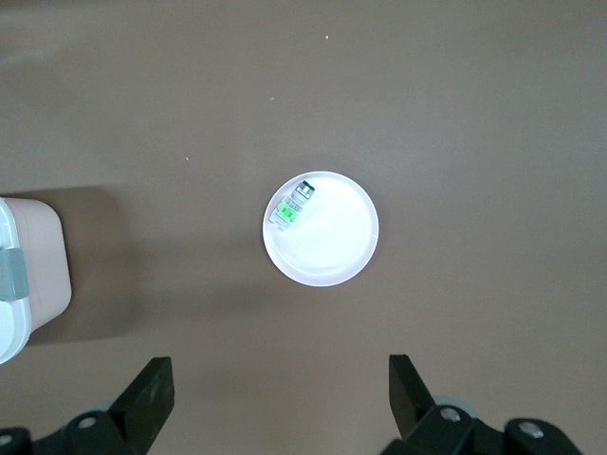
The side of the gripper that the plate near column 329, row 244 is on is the right.
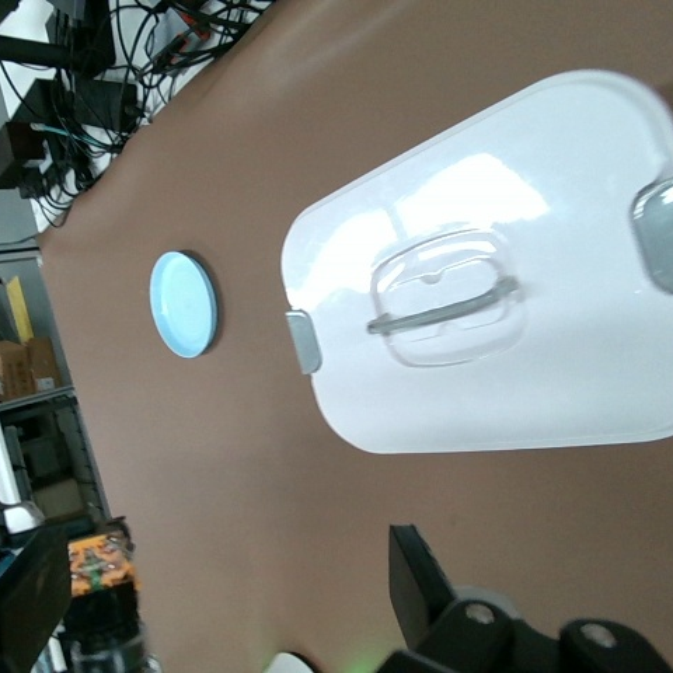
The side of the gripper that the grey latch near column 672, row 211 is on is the right.
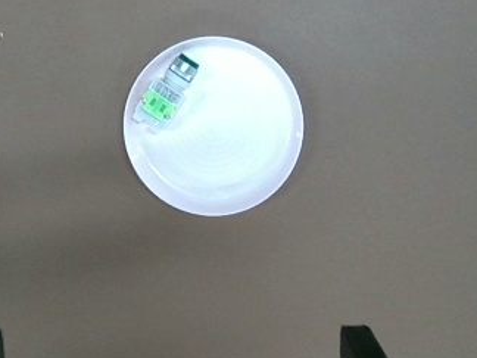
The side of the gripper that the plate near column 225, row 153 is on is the right.
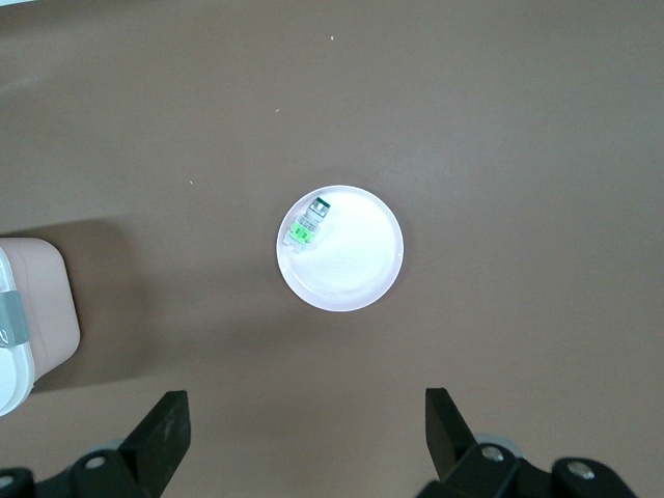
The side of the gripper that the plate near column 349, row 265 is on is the right.
